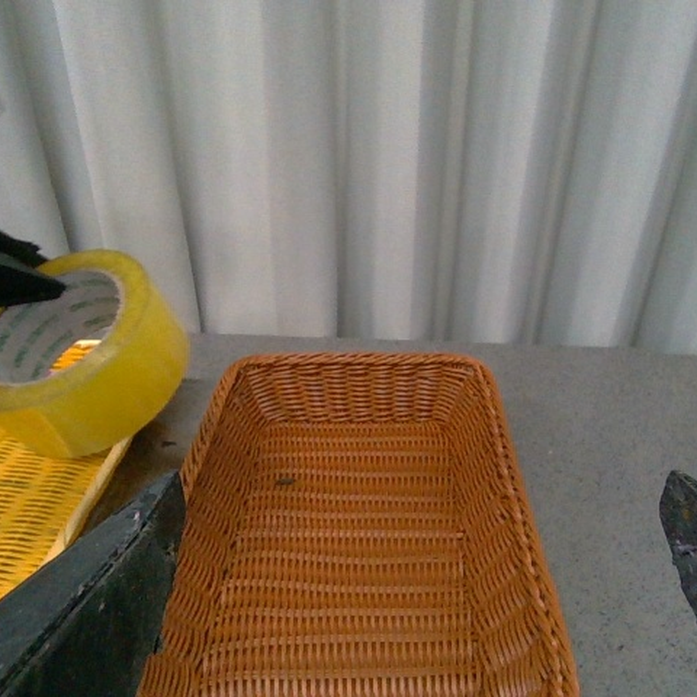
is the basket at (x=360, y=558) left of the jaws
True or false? True.
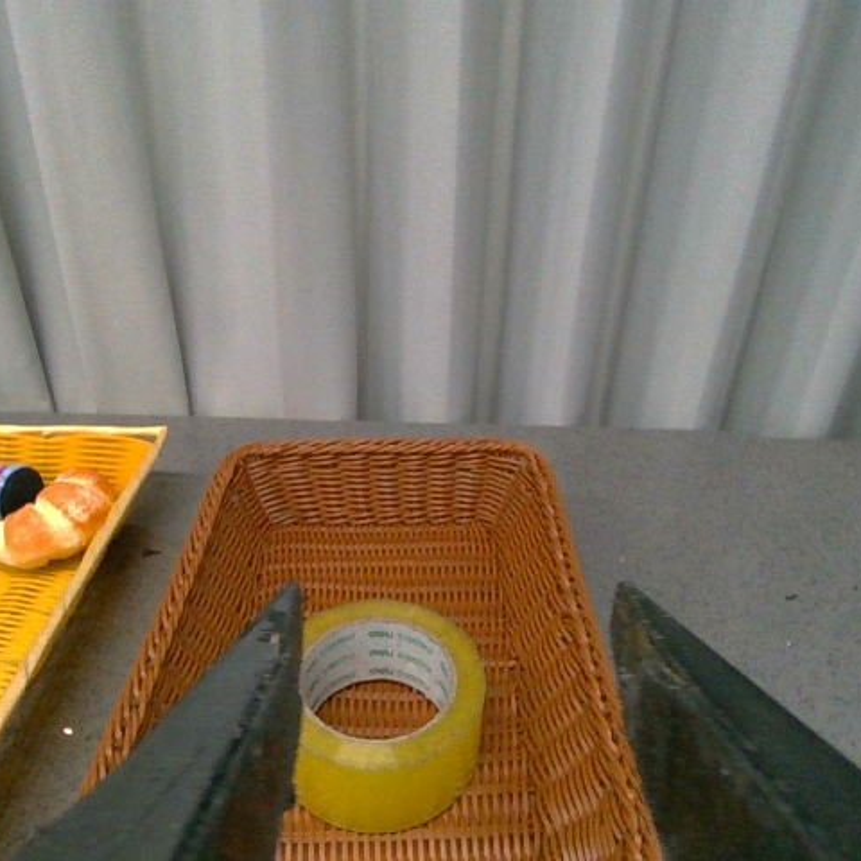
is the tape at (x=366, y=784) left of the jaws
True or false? True.
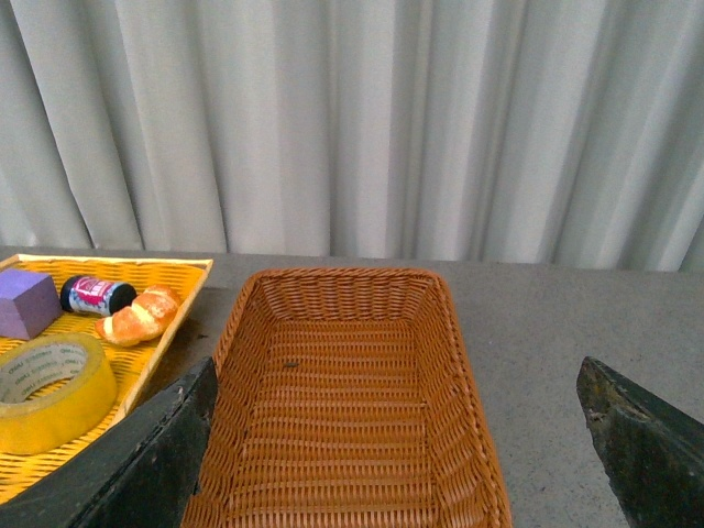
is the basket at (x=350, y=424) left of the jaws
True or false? True.
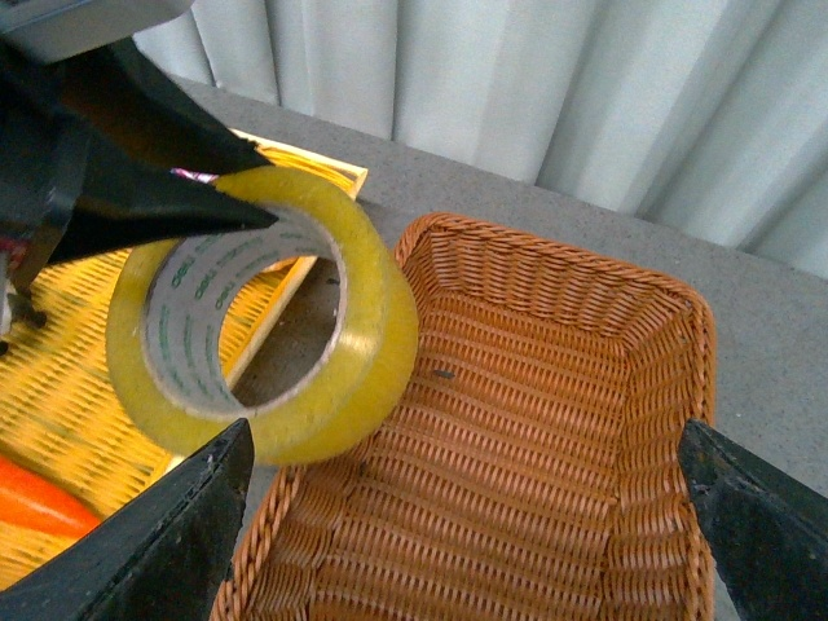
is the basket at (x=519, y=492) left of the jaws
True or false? False.
